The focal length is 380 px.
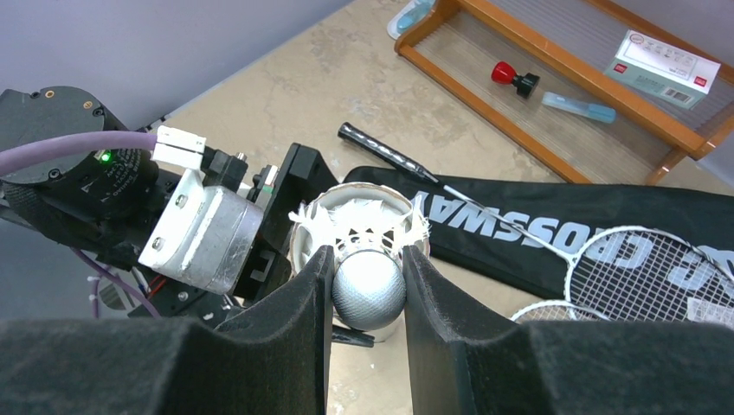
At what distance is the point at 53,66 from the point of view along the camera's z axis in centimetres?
56.4

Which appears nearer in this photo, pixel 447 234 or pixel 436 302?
pixel 436 302

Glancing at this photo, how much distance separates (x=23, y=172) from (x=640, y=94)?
2.029 feet

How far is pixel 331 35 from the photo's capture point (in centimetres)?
75.8

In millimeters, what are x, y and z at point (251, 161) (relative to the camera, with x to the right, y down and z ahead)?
(-214, -92, 656)

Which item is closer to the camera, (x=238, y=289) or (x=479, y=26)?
(x=238, y=289)

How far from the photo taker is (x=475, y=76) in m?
0.69

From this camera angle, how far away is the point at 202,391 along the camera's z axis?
0.04 m

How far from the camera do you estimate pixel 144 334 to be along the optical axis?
0.110 feet

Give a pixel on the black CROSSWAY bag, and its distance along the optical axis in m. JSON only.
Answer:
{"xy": [554, 225], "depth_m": 0.566}

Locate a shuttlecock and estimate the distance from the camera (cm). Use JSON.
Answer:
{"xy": [368, 291], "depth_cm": 12.5}

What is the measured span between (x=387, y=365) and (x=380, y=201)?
0.40 metres

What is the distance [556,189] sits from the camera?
57.9 cm

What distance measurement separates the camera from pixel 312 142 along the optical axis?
66.4cm

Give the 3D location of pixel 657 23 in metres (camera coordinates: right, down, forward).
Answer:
(0.397, -0.266, 0.520)

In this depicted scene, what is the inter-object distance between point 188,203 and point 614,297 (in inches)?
22.37

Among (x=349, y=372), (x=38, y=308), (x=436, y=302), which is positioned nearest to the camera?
(x=436, y=302)

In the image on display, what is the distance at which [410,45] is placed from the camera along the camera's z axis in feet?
2.37

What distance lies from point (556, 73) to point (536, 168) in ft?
0.65
